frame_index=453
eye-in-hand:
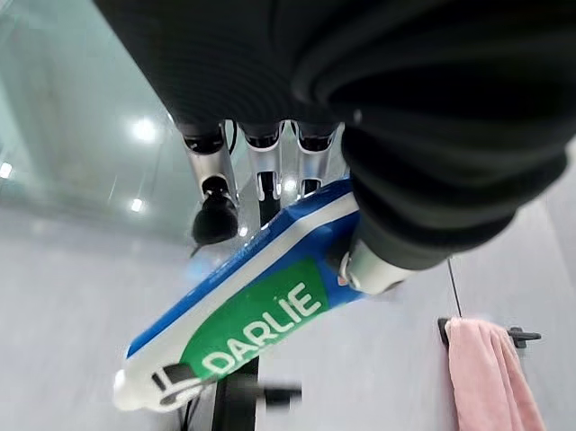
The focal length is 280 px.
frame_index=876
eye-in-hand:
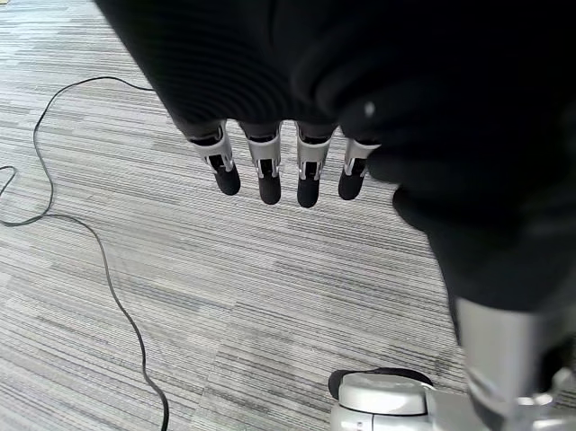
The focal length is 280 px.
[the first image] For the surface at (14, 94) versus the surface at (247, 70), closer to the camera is the surface at (247, 70).
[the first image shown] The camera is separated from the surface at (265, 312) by 4.1 inches.
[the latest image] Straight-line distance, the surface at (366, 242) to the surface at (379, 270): 2.9 inches.
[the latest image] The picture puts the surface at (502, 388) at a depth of 4.6 inches.
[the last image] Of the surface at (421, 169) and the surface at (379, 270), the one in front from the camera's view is the surface at (421, 169).
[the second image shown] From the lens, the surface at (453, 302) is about 4.4 inches away.
